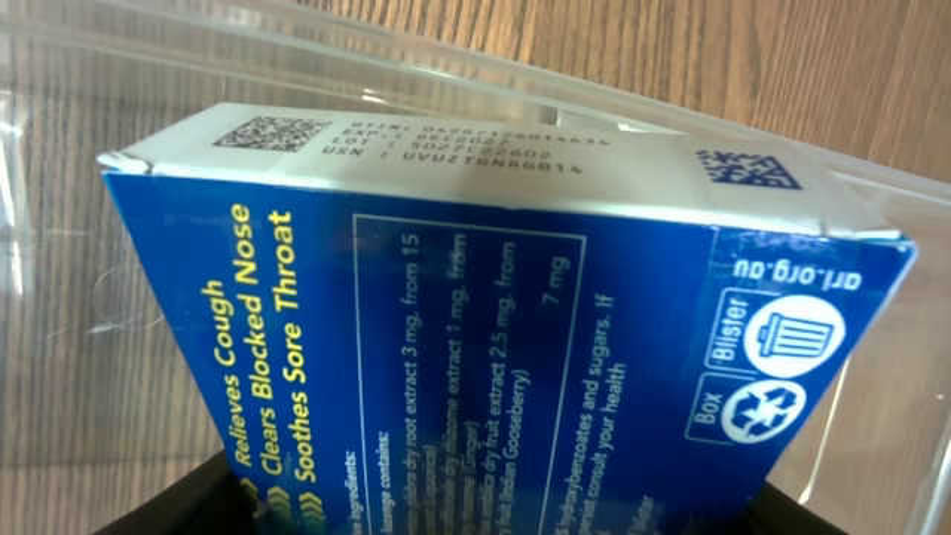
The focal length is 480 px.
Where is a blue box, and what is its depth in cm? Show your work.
Position in the image: (520, 321)
Opposite edges: (163, 310), (844, 359)
Apparent size = sqrt((844 - 163)^2 + (359 - 310)^2) = 683 px
Real size ≈ 7.3 cm
Depth = focal length * real size / apparent size = 480 * 7.3 / 683 = 5.1 cm
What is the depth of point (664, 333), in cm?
4.9
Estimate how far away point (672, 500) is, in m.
0.062
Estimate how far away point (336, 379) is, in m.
0.056
